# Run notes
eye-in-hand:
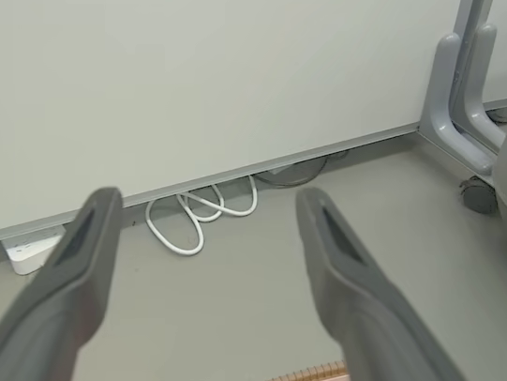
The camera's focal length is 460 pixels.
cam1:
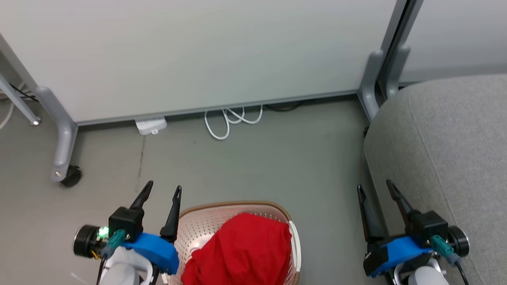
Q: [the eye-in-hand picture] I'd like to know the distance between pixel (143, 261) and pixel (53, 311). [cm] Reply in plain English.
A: Between pixel (143, 261) and pixel (53, 311), the distance is 66.0 cm.
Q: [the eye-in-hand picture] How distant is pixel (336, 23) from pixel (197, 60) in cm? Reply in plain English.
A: The distance of pixel (197, 60) from pixel (336, 23) is about 21.0 cm.
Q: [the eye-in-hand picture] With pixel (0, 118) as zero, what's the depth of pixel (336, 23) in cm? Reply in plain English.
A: Along the optical axis, pixel (336, 23) lies beyond pixel (0, 118) by 10.0 cm.
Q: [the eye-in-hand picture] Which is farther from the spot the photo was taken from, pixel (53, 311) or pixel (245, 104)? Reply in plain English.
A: Comparing pixel (53, 311) with pixel (245, 104), the object at greater depth is pixel (245, 104).
